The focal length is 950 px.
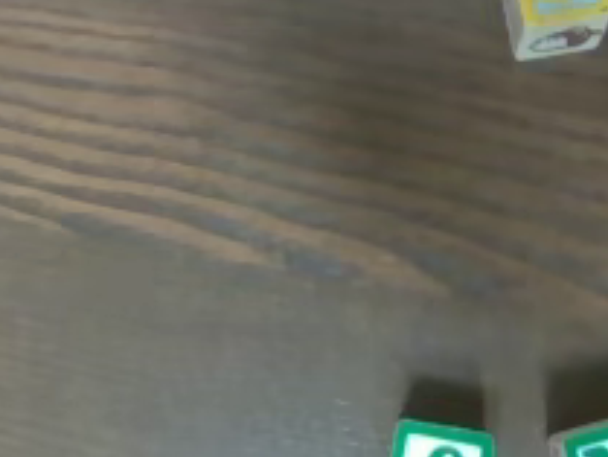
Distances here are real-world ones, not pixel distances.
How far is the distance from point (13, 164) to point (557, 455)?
0.712ft

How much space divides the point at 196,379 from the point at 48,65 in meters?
0.130

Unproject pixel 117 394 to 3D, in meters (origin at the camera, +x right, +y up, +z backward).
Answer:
(-0.064, -0.058, -0.329)

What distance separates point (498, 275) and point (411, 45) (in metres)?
0.089

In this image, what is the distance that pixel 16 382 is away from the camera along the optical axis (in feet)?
1.096

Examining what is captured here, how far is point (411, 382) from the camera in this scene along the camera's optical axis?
31.9cm

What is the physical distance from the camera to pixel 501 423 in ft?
1.026

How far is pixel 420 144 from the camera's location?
336 mm

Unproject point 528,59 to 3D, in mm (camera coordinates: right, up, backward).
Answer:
(80, 60, -335)

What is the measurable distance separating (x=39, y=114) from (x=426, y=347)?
165 mm

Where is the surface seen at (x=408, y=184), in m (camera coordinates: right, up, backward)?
(0.037, 0.015, -0.333)

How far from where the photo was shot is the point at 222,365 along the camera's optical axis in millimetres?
327

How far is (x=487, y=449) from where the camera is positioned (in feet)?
0.925

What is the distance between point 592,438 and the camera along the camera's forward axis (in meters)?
0.279

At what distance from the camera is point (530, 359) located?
12.44 inches

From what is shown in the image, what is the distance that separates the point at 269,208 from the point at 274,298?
32mm

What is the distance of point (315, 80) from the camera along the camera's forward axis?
34.5 cm
